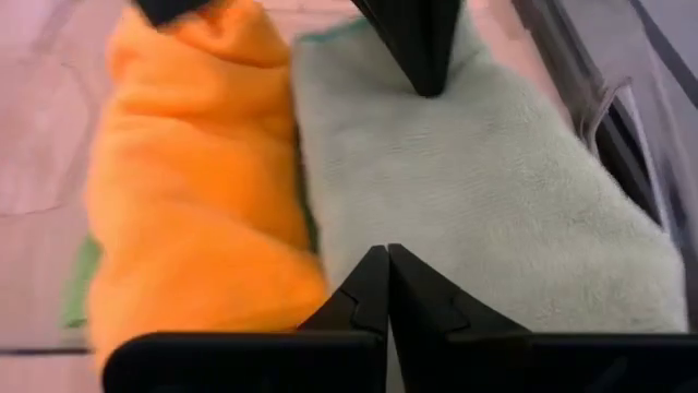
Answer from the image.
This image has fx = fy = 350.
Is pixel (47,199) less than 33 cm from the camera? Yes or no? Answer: Yes
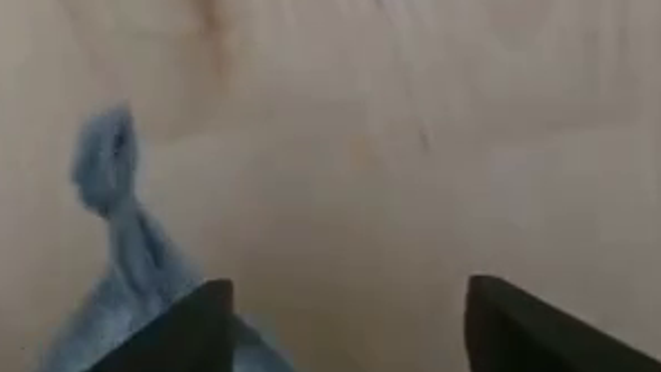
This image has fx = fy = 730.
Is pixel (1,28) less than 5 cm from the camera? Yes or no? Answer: No
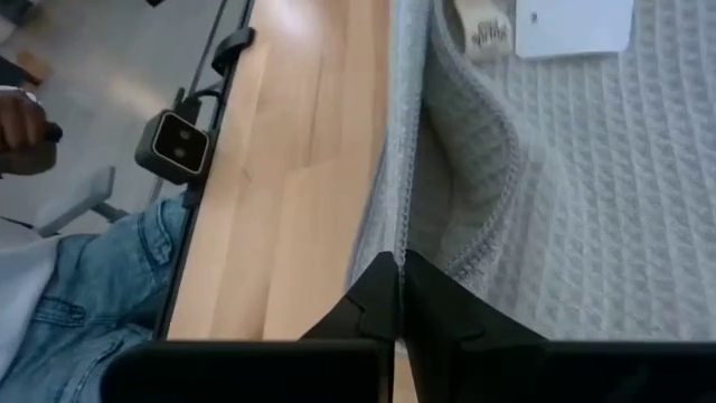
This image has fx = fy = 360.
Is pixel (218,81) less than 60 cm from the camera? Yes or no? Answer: Yes
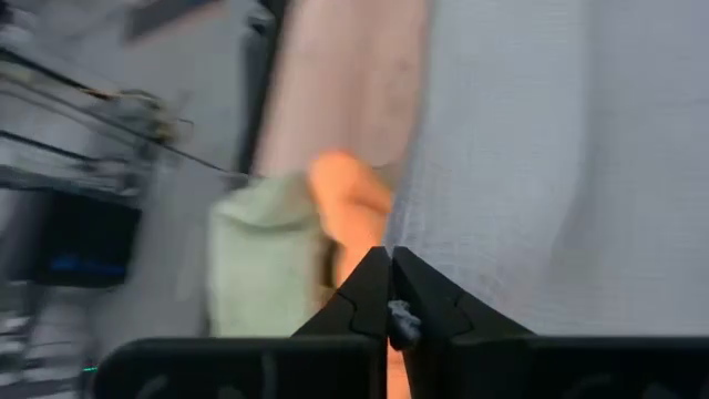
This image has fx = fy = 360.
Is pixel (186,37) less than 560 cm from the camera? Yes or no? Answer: Yes
